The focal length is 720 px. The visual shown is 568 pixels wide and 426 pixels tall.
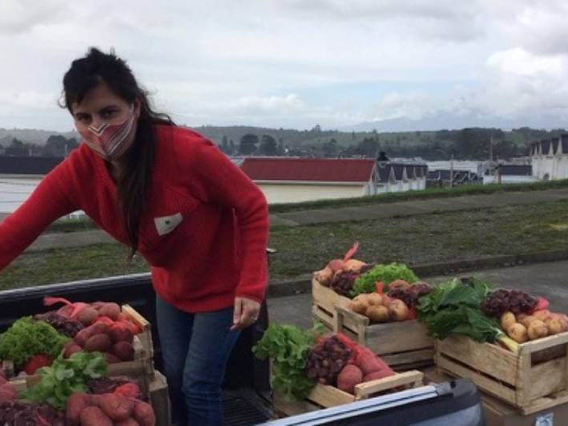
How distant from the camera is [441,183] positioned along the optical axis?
181 ft

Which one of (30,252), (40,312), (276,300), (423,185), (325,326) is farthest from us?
(423,185)

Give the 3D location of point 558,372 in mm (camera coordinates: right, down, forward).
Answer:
(1400, 810, 3692)

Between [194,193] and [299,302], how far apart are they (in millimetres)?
5612

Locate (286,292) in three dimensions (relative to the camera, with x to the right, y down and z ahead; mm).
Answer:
(28, 957, 8657)

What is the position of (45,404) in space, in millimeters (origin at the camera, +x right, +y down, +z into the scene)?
(-747, 597, 2257)

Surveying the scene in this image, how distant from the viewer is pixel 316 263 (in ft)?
31.6

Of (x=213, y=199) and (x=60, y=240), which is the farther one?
(x=60, y=240)

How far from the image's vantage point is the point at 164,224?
2794mm

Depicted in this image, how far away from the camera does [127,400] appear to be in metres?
2.29

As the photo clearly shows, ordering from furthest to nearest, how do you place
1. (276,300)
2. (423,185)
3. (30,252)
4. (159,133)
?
(423,185) → (30,252) → (276,300) → (159,133)

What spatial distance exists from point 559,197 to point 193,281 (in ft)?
51.0

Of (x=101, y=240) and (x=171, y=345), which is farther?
(x=101, y=240)

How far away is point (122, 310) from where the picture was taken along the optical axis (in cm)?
370

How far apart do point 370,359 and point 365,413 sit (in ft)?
3.75

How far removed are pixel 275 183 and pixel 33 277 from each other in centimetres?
5218

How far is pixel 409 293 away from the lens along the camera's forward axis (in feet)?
13.5

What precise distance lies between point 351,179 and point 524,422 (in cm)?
5592

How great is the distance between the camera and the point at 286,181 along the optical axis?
199ft

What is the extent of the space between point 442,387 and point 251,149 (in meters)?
40.3

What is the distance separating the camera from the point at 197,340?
3.04 m

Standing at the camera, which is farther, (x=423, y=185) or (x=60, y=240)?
(x=423, y=185)

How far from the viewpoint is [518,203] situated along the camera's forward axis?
16.0 meters
